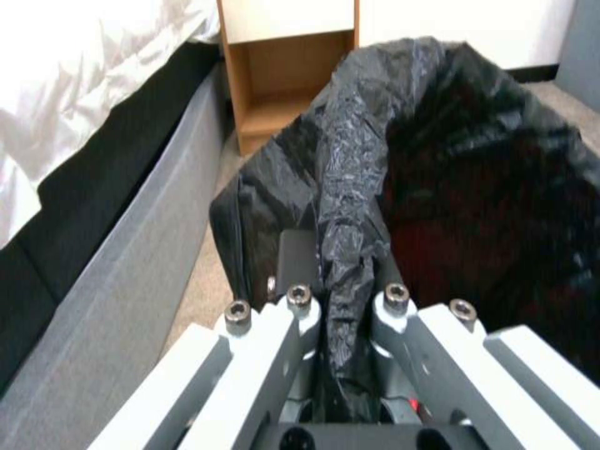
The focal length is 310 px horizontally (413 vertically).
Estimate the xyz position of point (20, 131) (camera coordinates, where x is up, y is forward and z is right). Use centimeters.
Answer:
(6.4, 28.1, -25.9)

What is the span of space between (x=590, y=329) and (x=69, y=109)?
0.498m

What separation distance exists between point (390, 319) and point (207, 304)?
59.7cm

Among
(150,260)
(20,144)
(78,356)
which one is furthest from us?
(150,260)

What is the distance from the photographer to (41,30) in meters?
0.308

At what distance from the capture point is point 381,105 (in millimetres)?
128

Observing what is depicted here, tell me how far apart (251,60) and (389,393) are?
1.241 m

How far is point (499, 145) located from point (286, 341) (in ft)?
0.552

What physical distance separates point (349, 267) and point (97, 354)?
1.464 ft

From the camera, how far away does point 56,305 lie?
1.257ft

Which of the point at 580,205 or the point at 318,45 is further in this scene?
the point at 318,45

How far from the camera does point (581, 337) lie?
0.192 m

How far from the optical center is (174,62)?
74.8 cm

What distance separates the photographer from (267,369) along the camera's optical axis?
70 mm

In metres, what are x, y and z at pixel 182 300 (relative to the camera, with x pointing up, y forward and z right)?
(-0.122, 0.643, -0.246)

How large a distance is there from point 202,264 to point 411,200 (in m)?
0.606

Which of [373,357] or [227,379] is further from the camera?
[373,357]

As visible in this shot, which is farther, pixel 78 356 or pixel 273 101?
pixel 273 101

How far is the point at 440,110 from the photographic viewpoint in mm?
163

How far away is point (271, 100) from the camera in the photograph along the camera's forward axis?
1.175 metres

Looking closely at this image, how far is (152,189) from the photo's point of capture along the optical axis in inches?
22.94

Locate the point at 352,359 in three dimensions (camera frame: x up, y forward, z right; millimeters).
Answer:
(-29, 85, 15)

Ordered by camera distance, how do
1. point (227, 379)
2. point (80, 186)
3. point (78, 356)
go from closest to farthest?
1. point (227, 379)
2. point (78, 356)
3. point (80, 186)
